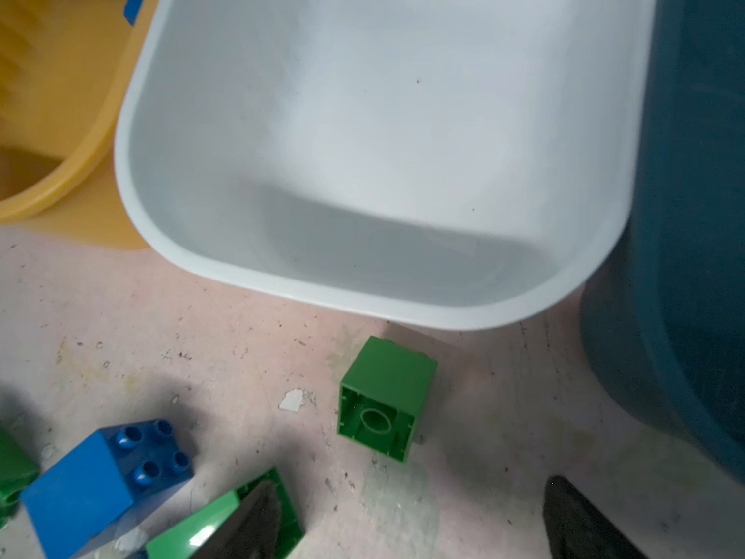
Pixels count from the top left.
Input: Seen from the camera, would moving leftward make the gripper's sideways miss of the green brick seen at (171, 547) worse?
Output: no
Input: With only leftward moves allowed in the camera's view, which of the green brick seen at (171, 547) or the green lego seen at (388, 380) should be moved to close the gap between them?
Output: the green lego
